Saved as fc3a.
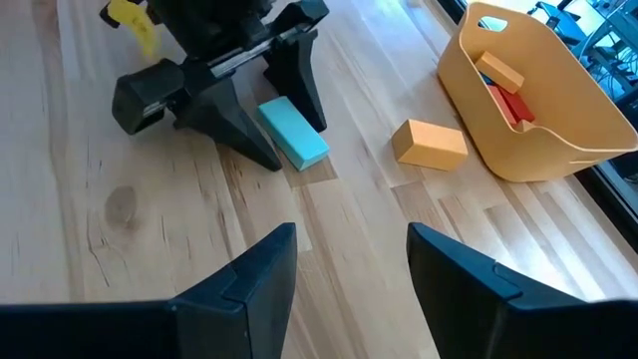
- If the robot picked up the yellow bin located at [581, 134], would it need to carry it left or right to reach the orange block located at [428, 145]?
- left
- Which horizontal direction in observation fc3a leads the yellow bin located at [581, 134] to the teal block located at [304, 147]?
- left
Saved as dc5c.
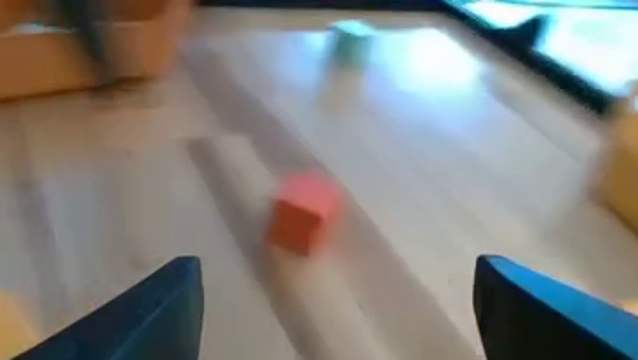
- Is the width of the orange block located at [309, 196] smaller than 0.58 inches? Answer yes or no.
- no
